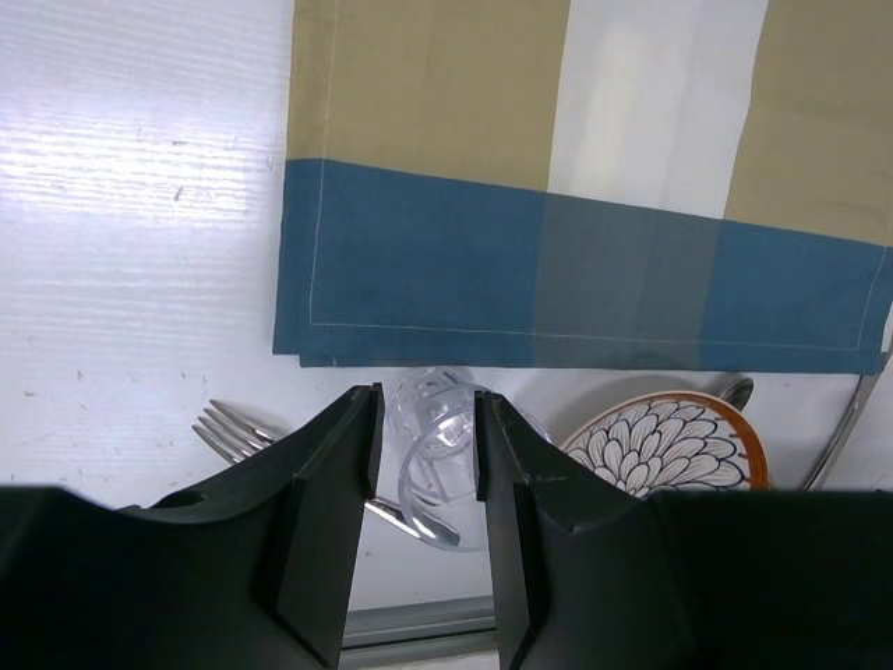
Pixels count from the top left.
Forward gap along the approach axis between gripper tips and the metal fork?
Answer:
Approx. 0.079m.
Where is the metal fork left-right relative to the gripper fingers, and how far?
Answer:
0.124m left, more or less.
